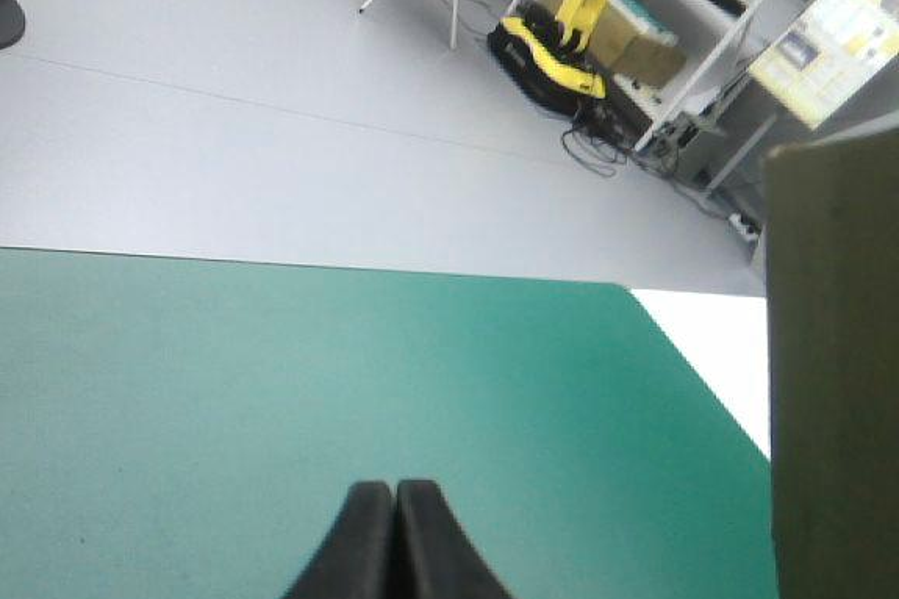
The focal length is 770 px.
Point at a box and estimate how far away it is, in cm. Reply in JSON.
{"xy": [629, 43], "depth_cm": 382.1}
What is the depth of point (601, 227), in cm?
315.6
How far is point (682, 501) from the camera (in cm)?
67.5
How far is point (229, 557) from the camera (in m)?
0.429
